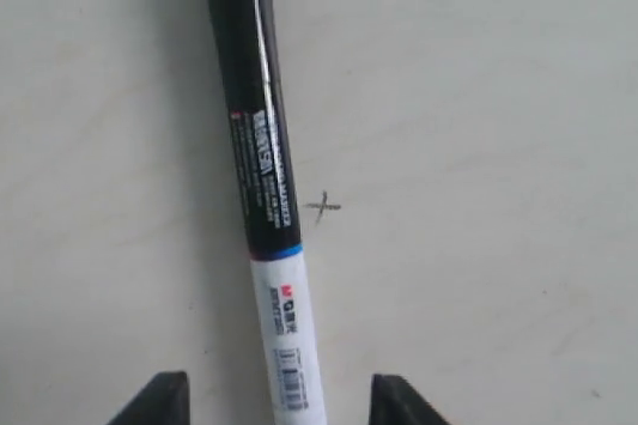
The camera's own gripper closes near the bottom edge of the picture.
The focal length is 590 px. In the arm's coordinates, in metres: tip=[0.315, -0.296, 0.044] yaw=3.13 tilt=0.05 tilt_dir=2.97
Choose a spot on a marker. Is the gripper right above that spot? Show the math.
Marker: at (277, 275)
Where the gripper would land: (278, 324)
Error right in the picture ≈ 0.000 m
Error up in the picture ≈ 0.014 m
Picture right, in the arm's axes = (cos(yaw), sin(yaw)) = (cos(3.13), sin(3.13)) = (-1.000, 0.012)
Picture up, in the arm's axes = (-sin(yaw), cos(yaw)) = (-0.012, -1.000)
Move = error right × picture right + error up × picture up = 0.000 × (-1.000, 0.012) + 0.014 × (-0.012, -1.000) = (0.000, -0.014) m
New position = tip + move = (0.315, -0.296) + (0.000, -0.014) = (0.315, -0.310) m
Length of the move = √(0.000² + (-0.014)²) = 0.014 m
Lined up (within 0.02 m)? 0.014 < 0.02, so yes
